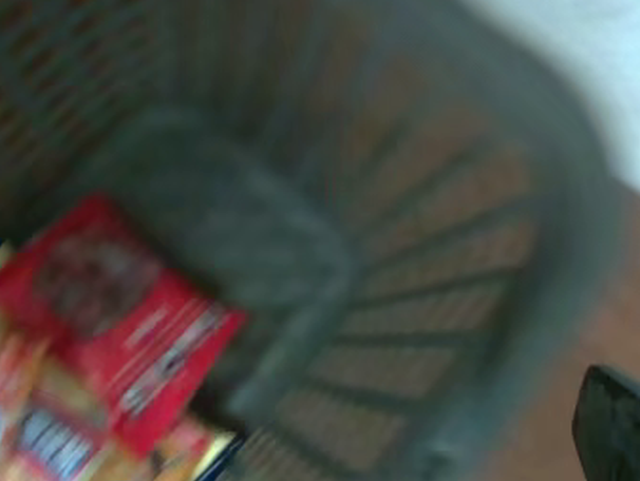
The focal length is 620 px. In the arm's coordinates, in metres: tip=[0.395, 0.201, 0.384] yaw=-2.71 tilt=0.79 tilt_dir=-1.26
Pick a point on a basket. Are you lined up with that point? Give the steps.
Basket: pixel (120, 25)
Going straight down, the gripper lands at: (210, 396)
Offset right in the picture ≈ -0.067 m
Offset up in the picture ≈ 0.213 m
Picture right, in the arm's axes = (cos(yaw), sin(yaw)) = (cos(-2.71), sin(-2.71)) = (-0.908, -0.418)
Picture up, in the arm's axes = (-sin(yaw), cos(yaw)) = (0.418, -0.908)
Move = offset right × picture right + offset up × picture up = -0.067 × (-0.908, -0.418) + 0.213 × (0.418, -0.908) = (0.150, -0.165) m
Target = tip + move = (0.395, 0.201) + (0.150, -0.165) = (0.545, 0.036) m
Distance to move = √(0.150² + (-0.165)²) = 0.223 m
Lined up (within 0.02 m)? 0.223 ≥ 0.02, so no
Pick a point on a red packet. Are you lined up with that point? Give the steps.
Red packet: pixel (88, 289)
Going straight down, the gripper lands at: (210, 396)
Offset right in the picture ≈ -0.086 m
Offset up in the picture ≈ 0.067 m
Picture right, in the arm's axes = (cos(yaw), sin(yaw)) = (cos(-2.71), sin(-2.71)) = (-0.908, -0.418)
Picture up, in the arm's axes = (-sin(yaw), cos(yaw)) = (0.418, -0.908)
Move = offset right × picture right + offset up × picture up = -0.086 × (-0.908, -0.418) + 0.067 × (0.418, -0.908) = (0.106, -0.025) m
Target = tip + move = (0.395, 0.201) + (0.106, -0.025) = (0.501, 0.176) m
Distance to move = √(0.106² + (-0.025)²) = 0.109 m
Lined up (within 0.02 m)? 0.109 ≥ 0.02, so no
